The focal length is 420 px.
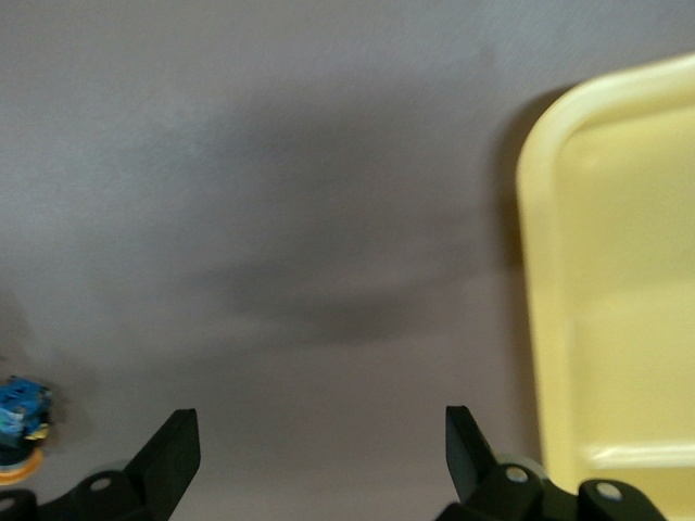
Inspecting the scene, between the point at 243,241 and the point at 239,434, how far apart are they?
15.6 centimetres

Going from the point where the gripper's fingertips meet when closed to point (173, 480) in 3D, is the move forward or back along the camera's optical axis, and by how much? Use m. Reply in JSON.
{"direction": "back", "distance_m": 0.036}

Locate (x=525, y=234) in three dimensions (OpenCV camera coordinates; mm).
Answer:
(82, -13, 196)

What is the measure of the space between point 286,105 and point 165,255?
0.396 ft

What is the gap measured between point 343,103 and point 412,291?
0.357 feet

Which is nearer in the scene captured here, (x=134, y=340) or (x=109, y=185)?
(x=109, y=185)

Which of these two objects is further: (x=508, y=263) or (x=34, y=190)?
(x=34, y=190)

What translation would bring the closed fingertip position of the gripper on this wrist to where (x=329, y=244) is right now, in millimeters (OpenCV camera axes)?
(-1, -70, 76)

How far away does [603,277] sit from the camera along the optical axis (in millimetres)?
223

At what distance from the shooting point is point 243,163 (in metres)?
0.229

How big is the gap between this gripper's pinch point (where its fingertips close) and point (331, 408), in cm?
13.0

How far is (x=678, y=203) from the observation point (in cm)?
20.3

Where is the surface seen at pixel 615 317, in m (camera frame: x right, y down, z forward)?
(0.147, 0.031, 0.231)

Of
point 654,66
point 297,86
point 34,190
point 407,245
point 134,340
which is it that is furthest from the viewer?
point 134,340

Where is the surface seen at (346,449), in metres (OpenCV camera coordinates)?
(-0.002, 0.135, 0.300)

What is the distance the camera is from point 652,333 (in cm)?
23.1

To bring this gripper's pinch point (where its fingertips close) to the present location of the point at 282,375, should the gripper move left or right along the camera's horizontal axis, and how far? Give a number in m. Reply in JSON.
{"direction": "left", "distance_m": 0.034}

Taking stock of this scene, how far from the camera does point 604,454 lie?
26.6 centimetres

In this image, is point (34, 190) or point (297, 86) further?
point (34, 190)

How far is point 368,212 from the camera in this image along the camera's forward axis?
22.8cm

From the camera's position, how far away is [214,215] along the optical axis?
244 mm

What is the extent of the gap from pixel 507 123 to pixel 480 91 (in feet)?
0.065

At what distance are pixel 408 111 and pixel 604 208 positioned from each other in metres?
0.110

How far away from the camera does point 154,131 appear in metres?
0.229

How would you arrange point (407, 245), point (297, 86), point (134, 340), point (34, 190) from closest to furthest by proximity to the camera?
1. point (297, 86)
2. point (407, 245)
3. point (34, 190)
4. point (134, 340)

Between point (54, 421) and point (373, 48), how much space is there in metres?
0.370

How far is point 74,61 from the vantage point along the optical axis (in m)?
0.221
